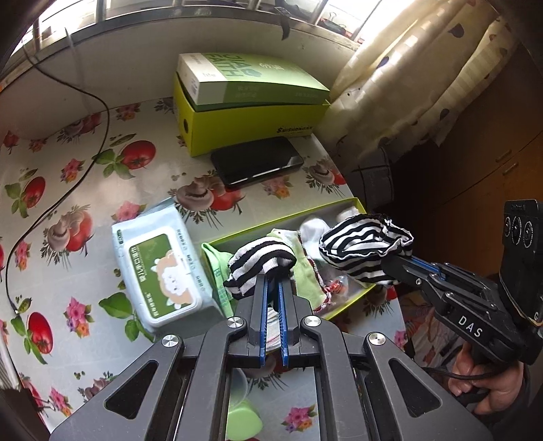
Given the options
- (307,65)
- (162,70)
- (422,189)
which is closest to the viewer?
(162,70)

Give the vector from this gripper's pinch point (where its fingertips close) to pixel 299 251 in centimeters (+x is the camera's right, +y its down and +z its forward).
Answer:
(3.8, -0.4, 13.3)

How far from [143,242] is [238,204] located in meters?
0.161

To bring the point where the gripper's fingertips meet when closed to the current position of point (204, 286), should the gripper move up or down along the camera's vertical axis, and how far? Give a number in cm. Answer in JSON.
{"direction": "down", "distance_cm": 2.6}

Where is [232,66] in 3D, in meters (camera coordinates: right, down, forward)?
(-0.057, -0.246, 0.246)

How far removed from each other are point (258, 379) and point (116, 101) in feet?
1.850

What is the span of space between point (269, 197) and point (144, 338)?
0.286 metres

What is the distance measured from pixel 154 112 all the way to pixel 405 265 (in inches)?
19.10

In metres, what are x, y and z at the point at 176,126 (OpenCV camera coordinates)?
(-0.181, -0.197, 0.342)

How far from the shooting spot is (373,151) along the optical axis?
460 mm

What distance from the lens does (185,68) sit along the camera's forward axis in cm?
22.8

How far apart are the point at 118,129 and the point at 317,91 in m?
0.387

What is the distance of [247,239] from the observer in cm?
28.8

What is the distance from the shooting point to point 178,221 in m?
0.221

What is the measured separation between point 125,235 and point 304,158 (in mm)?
349

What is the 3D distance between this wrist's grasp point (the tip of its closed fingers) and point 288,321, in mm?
51

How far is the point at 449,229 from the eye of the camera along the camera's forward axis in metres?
0.683

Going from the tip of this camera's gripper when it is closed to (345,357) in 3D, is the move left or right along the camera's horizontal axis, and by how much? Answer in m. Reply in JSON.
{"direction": "right", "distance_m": 0.026}

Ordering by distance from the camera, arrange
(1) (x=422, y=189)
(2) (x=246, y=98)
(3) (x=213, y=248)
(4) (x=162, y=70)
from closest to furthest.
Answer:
(3) (x=213, y=248) < (2) (x=246, y=98) < (4) (x=162, y=70) < (1) (x=422, y=189)

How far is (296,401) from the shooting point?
229mm

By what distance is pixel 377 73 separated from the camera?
0.297 m

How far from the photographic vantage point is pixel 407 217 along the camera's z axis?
863 mm

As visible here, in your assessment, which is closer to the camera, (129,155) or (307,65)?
(129,155)

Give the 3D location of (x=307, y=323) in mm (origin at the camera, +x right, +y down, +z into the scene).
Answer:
(15, 39, 78)

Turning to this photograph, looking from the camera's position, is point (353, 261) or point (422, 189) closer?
point (353, 261)

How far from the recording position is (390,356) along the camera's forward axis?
0.053 meters
